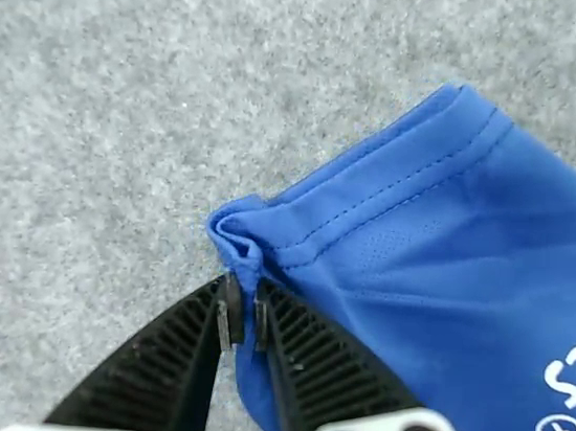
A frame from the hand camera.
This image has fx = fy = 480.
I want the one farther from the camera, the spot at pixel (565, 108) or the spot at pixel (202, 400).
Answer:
The spot at pixel (565, 108)
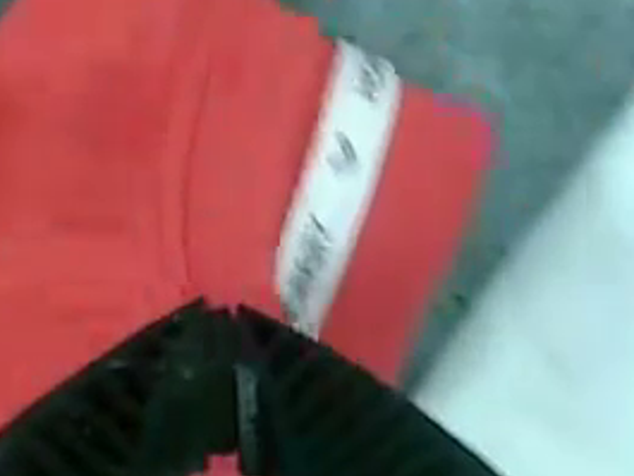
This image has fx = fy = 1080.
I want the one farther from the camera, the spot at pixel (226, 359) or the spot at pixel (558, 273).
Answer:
The spot at pixel (558, 273)
